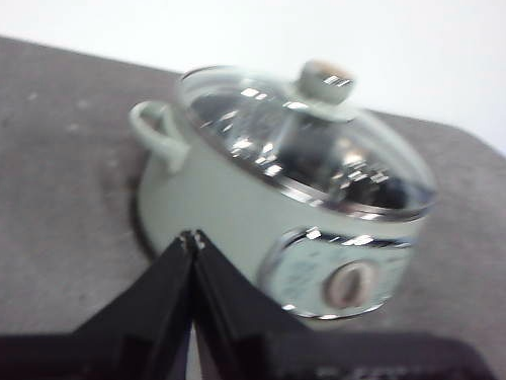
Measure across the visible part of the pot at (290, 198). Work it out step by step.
Physical size ≈ 23.7 cm
Edges: (132, 110), (416, 236)
Apparent size = √((416 − 132)² + (236 − 110)²) = 311 px
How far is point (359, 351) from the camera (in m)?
0.06
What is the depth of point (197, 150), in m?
0.34
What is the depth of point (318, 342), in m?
0.06
